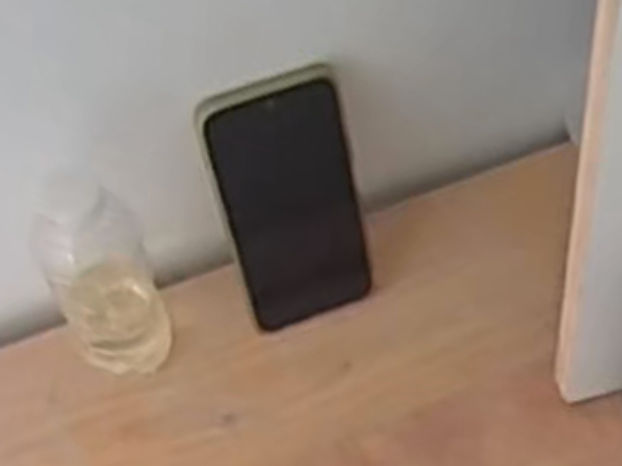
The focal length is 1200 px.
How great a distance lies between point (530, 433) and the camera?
693 mm

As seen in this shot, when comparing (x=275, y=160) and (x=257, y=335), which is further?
(x=257, y=335)

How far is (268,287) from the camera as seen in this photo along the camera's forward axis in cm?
71.2

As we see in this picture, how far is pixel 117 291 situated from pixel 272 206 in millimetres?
114

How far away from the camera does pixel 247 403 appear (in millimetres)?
718

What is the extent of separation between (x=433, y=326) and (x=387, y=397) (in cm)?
5.3

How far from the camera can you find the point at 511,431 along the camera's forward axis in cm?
69.6

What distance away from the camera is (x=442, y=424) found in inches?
27.74

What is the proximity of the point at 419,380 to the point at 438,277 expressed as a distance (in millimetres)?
67

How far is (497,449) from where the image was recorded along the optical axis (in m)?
0.693

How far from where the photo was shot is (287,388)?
0.720 meters

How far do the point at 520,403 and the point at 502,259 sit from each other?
0.299ft

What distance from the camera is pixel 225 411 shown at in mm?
716

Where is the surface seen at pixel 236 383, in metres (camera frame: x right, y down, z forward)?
(-0.045, 0.091, 0.724)

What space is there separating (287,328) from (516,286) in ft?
0.466

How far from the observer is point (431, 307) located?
0.735 m

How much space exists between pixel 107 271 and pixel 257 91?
146 millimetres

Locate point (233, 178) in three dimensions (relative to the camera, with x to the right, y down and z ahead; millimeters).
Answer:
(-42, -30, 659)

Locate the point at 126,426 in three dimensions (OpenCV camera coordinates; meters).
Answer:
(-0.109, 0.115, 0.714)

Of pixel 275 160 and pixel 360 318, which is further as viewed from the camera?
pixel 360 318
